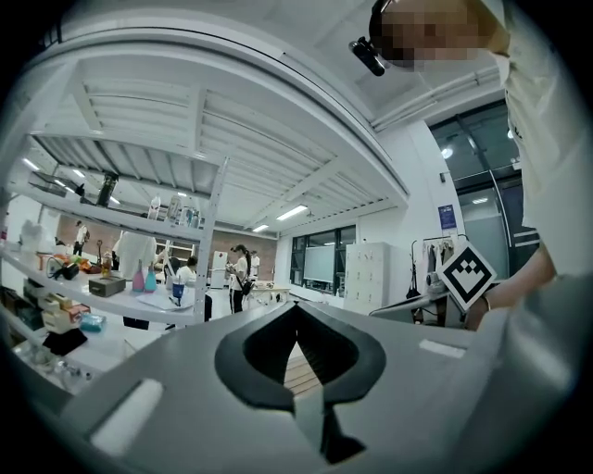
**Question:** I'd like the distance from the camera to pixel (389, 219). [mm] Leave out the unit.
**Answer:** 2926

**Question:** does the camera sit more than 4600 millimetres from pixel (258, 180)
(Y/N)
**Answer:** N

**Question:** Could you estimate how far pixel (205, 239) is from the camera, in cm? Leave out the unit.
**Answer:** 60.9

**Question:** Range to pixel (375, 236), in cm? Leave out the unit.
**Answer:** 315.0

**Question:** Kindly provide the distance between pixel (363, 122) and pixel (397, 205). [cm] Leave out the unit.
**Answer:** 229.8

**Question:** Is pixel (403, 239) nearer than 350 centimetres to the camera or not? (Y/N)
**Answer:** Y

